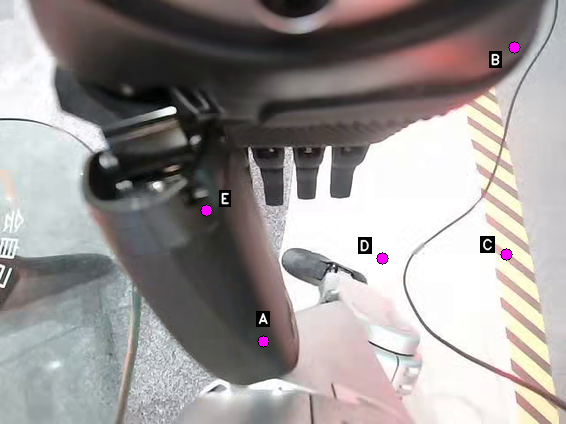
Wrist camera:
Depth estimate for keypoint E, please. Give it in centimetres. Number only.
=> 5.6
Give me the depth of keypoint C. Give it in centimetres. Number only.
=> 61.9
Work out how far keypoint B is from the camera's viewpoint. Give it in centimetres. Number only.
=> 4.6
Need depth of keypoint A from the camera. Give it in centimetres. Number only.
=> 8.2
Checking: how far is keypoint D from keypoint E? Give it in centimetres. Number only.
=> 61.5
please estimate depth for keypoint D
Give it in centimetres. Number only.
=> 61.3
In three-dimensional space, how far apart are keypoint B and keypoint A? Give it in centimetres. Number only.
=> 9.0
